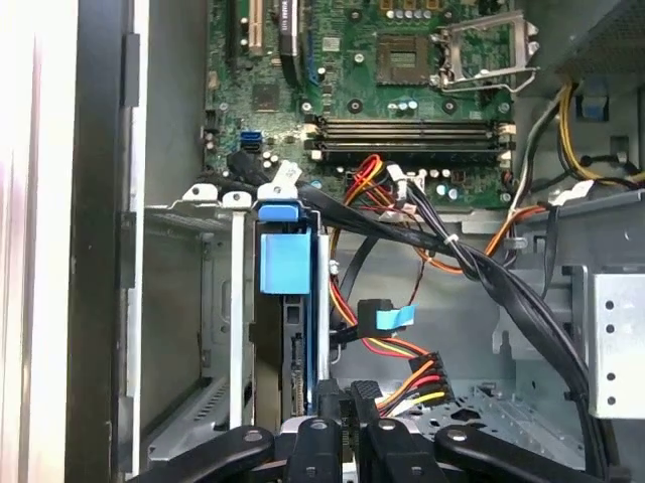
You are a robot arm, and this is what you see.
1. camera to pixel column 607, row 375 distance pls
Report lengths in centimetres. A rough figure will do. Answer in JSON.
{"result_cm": 17}
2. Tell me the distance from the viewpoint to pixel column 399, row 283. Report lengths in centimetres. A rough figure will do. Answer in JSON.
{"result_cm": 33}
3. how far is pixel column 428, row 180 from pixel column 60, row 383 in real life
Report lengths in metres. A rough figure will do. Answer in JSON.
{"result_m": 0.35}
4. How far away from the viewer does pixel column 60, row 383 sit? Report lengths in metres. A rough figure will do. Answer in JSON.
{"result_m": 0.34}
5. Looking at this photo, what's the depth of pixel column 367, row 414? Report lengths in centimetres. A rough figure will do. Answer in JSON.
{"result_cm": 13}
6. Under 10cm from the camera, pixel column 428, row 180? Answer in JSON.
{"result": false}
